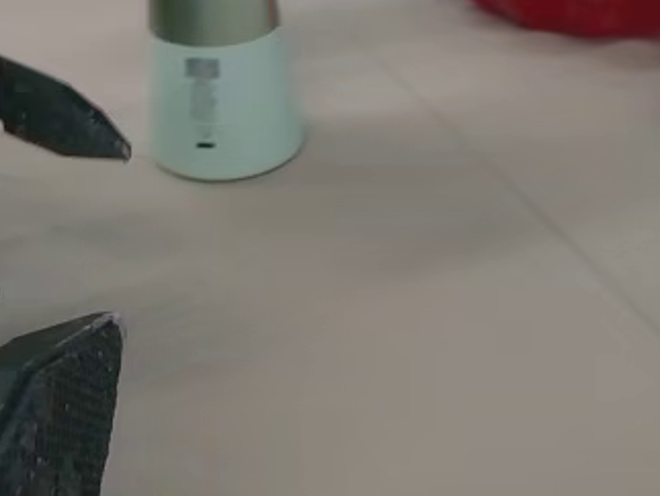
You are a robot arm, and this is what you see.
- camera range to the point at (87, 107): 280 mm
- camera range to the point at (544, 1): 552 mm
- camera range to the point at (9, 355): 81 mm
